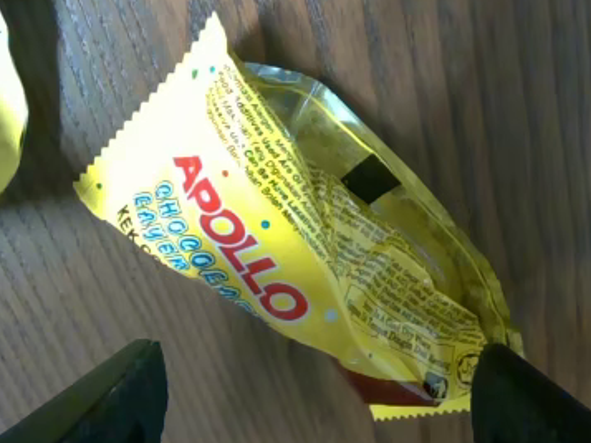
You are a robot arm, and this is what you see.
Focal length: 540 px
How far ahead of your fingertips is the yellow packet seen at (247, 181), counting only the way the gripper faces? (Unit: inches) ~0.5 inches.
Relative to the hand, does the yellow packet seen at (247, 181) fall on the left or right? Left.
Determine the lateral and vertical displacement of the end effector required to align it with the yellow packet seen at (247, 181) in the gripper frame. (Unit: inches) Left by 0.4 inches, up by 1.2 inches.
